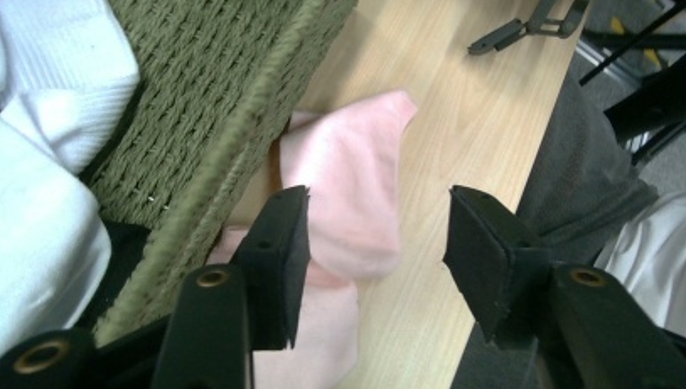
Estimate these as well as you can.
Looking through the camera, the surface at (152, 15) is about 0.220 m away.
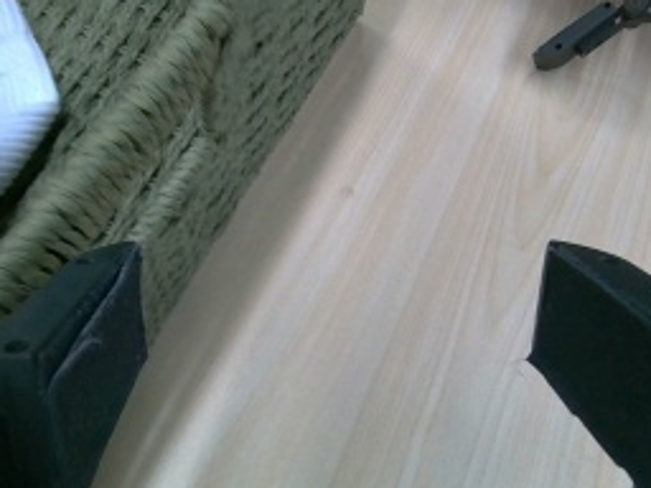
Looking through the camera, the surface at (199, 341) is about 0.204 m away.
